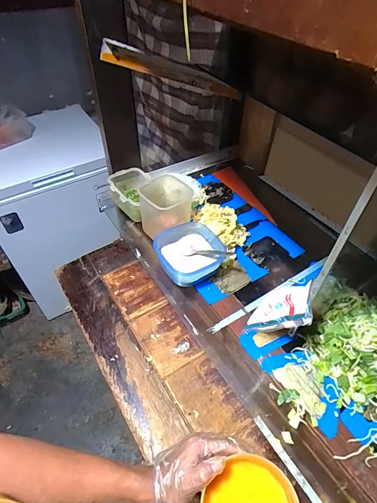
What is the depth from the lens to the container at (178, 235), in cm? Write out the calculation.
Edges: (165, 272), (217, 237)
Actual size parallel to the image plane: about 12.6 cm
Size in the image = sqrt((217 - 165)^2 + (272 - 237)^2) = 63 px
Focal length: about 310 px
Distance = focal length * actual size / size in the image = 310 * 12.6 / 63 = 62.0 cm
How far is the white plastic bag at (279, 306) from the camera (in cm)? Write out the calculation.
Edges: (246, 326), (312, 311)
Actual size parallel to the image plane: about 10.8 cm
Size in the image = sqrt((312 - 246)^2 + (326 - 311)^2) = 68 px
Distance = focal length * actual size / size in the image = 310 * 10.8 / 68 = 49.2 cm
